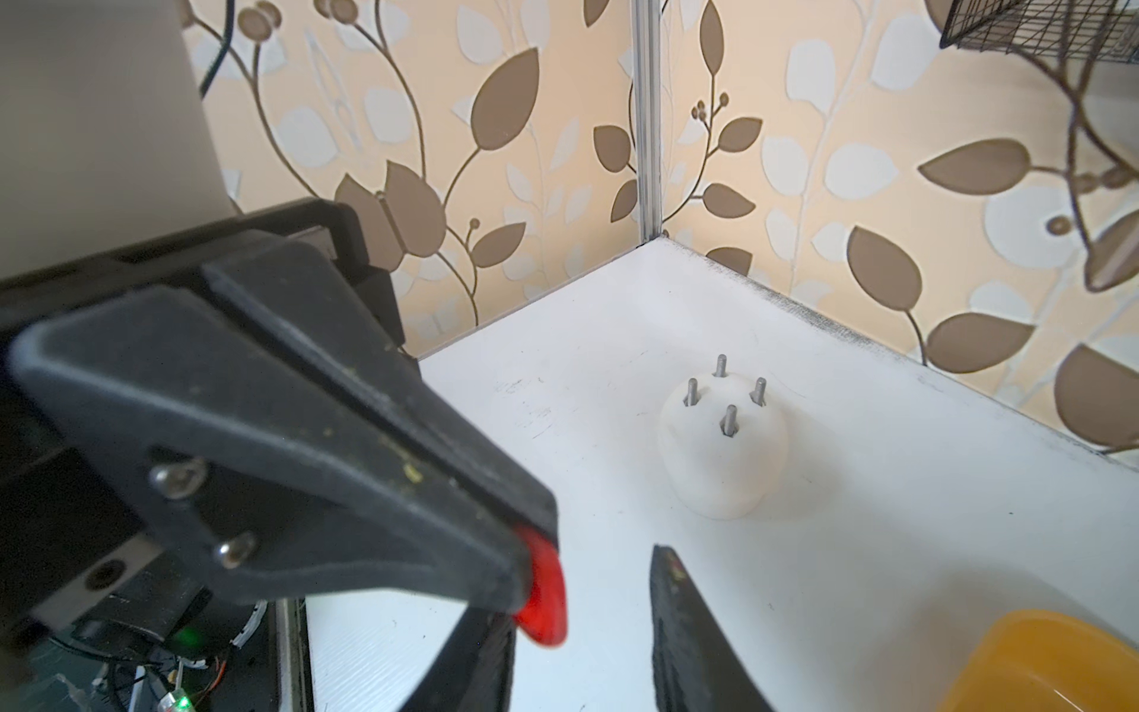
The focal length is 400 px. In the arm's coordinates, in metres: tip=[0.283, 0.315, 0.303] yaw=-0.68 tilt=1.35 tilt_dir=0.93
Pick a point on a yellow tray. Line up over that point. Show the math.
Yellow tray: at (1046, 663)
Going straight down, the gripper lands at: (581, 575)
Error right in the image ≈ 0.287 m
Error up in the image ≈ 0.046 m, after correcting for the viewing angle (in raw pixels, the point is below the landing spot)
Image right, in the arm's axes = (cos(yaw), sin(yaw)) = (cos(-0.68), sin(-0.68)) = (0.778, -0.629)
Image up, in the arm's axes = (-sin(yaw), cos(yaw)) = (0.629, 0.778)
Move = error right × image right + error up × image up = 0.287 × (0.778, -0.629) + 0.046 × (0.629, 0.778) = (0.252, -0.145) m
Goal = tip + move = (0.283, 0.315) + (0.252, -0.145) = (0.535, 0.170) m
Distance to move = √(0.252² + (-0.145)²) = 0.291 m
Lined up before the move (within 0.02 m)? 0.291 ≥ 0.02, so no
